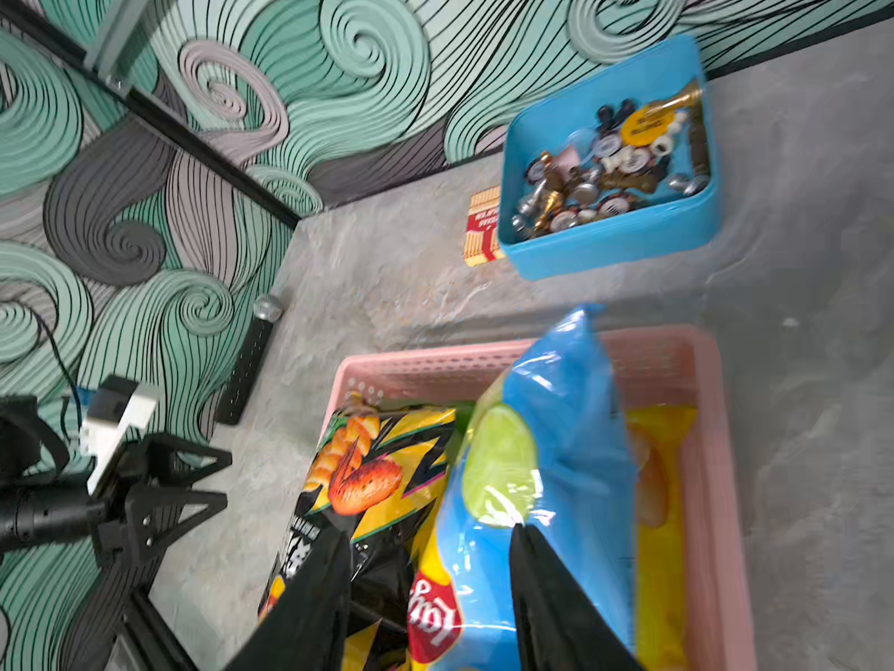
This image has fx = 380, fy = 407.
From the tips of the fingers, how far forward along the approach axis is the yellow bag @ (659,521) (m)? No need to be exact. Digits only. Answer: 0.09
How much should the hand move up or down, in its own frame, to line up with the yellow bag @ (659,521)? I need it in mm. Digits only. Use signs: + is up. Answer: -106
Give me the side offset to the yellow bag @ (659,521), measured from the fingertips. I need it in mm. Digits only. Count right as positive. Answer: +139
